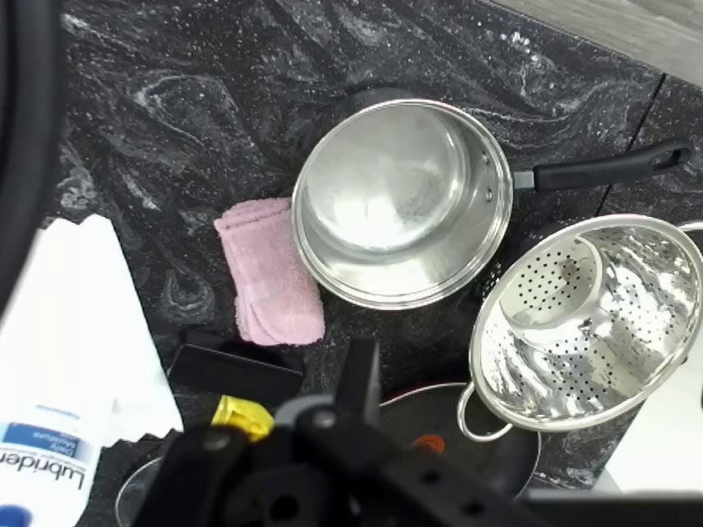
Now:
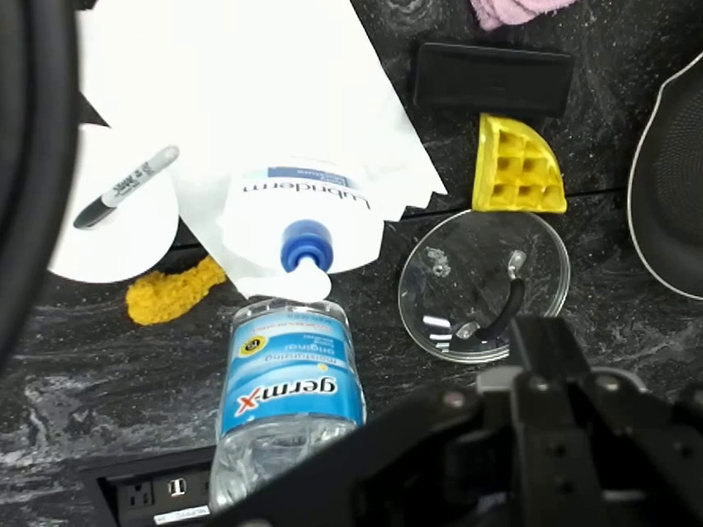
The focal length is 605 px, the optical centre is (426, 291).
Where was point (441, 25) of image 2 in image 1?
[209, 323]
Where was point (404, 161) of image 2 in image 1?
[151, 404]
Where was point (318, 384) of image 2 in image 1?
out of view
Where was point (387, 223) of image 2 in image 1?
[125, 442]
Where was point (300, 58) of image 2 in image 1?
[80, 320]
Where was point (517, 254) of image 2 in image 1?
hidden
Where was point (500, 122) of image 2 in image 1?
[235, 403]
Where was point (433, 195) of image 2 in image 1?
[171, 430]
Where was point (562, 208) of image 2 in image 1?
hidden
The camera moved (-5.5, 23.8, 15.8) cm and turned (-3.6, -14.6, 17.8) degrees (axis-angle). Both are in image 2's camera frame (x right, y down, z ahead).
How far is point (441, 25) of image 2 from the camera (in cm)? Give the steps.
Match in image 1: (209, 323)
Lens distortion: small
Without the rotation = (209, 323) rotated by (3.6, 14.6, -17.8) degrees = (383, 323)
Parallax in y = 323 − 25 = 298 px
Pixels from centre = 323 − 291 = 32 px
Depth = (focal length × move down − pixels from centre × move ahead) ÷ parallax = (605 × 23.8 − 32 × 15.8) ÷ 298 = (14399 − 505.6) ÷ 298 = 13893.4 ÷ 298 = 46.6 cm
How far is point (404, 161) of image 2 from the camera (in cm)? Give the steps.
Match in image 1: (151, 404)
Lens distortion: small
Without the rotation = (151, 404) rotated by (3.6, 14.6, -17.8) degrees = (358, 408)
Parallax in y = 408 − 161 = 247 px
Pixels from centre = 408 − 291 = 117 px
Depth = (focal length × move down − pixels from centre × move ahead) ÷ parallax = (605 × 23.8 − 117 × 15.8) ÷ 247 = (14399 − 1848.6) ÷ 247 = 12550.4 ÷ 247 = 50.8 cm
